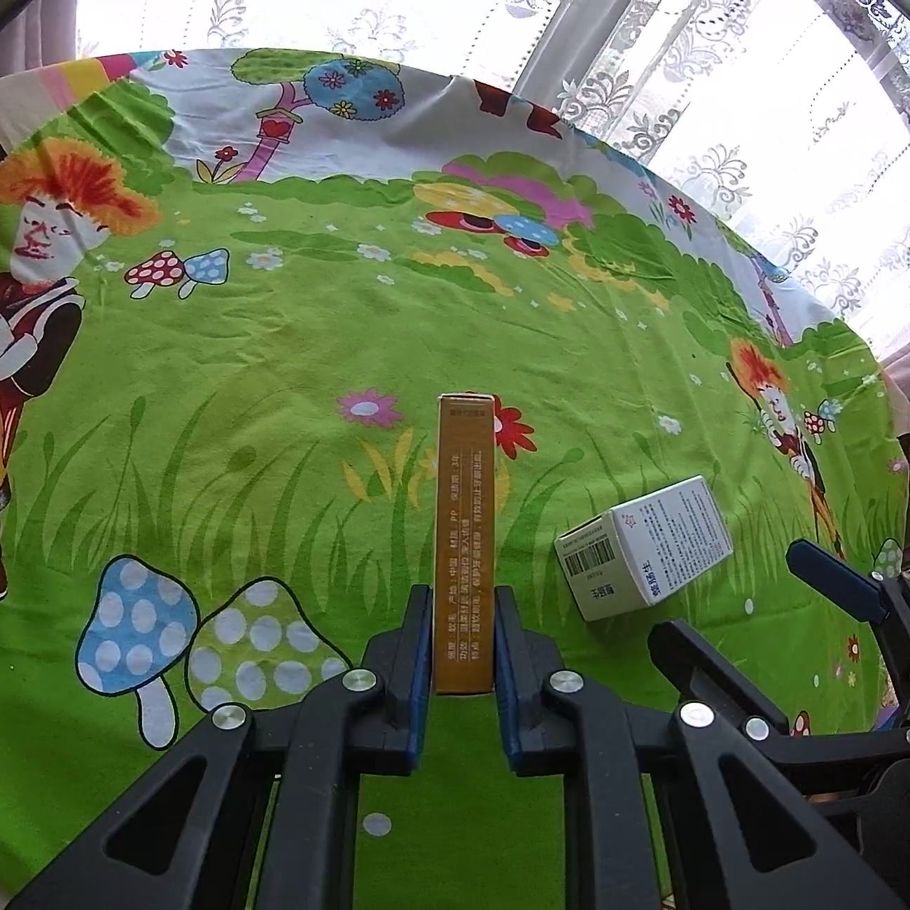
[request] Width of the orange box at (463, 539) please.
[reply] 1.5 centimetres.
